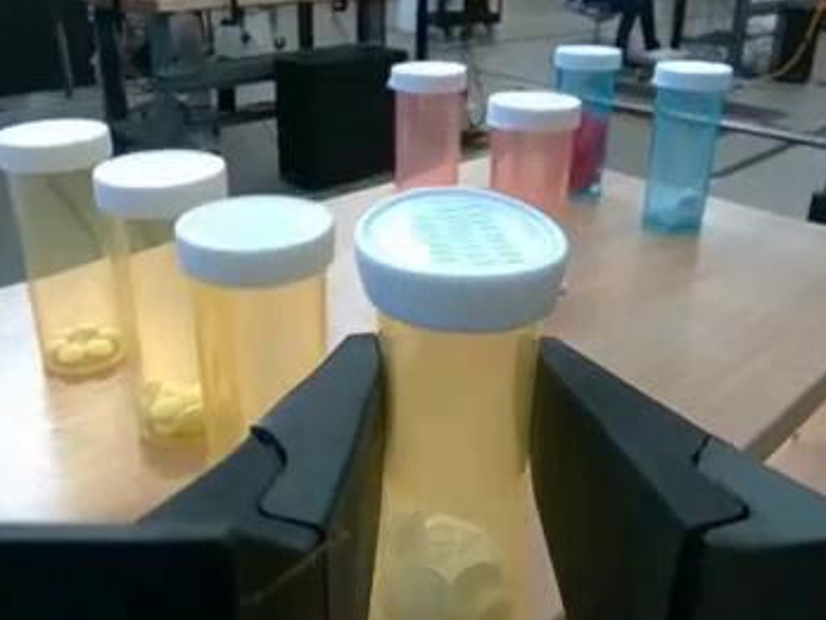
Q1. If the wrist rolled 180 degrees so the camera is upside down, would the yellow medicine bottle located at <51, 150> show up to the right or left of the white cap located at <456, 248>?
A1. right

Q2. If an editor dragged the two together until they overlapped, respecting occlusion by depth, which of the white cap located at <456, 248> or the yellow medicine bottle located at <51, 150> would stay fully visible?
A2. the white cap

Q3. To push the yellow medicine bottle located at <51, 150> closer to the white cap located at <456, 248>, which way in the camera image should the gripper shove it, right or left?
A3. right

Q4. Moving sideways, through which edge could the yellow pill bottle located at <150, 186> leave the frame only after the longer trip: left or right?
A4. right

